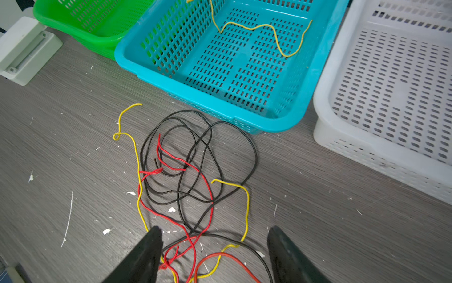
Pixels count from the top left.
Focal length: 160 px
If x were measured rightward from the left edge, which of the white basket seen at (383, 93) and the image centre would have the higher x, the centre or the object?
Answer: the object
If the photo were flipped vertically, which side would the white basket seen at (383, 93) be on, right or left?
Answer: right
